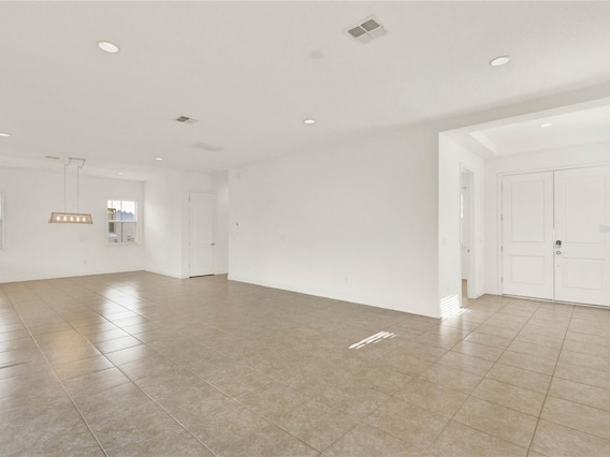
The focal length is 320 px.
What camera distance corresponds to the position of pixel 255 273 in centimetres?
745

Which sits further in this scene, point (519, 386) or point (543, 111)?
point (543, 111)

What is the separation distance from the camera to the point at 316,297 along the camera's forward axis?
6.03 m

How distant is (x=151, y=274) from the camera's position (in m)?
9.15

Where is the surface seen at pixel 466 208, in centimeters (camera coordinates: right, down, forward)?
(333, -41, 676)

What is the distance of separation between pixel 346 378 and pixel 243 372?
93 centimetres

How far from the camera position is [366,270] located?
5.42 metres

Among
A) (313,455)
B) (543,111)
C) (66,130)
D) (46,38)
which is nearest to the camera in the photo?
(313,455)

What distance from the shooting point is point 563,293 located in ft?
18.7

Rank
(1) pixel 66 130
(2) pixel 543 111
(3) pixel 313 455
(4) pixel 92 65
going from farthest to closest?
(1) pixel 66 130 > (2) pixel 543 111 > (4) pixel 92 65 > (3) pixel 313 455

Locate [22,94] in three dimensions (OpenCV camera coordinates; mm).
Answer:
(-3168, -1496, 3471)

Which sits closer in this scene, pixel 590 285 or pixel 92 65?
pixel 92 65

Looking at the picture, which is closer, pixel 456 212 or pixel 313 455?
pixel 313 455

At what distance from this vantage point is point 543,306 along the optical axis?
5534mm

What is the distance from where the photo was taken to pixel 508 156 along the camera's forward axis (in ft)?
20.3

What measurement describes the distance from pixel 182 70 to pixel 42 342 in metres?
3.44

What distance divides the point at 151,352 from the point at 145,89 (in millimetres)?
2828

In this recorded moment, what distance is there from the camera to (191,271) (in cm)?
860

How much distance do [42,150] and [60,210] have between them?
309 cm

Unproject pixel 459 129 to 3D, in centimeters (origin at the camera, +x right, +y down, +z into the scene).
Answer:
(213, -137, 452)

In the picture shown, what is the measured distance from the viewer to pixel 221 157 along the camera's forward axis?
264 inches

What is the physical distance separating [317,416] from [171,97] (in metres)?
3.55

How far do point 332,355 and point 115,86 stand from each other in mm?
3630
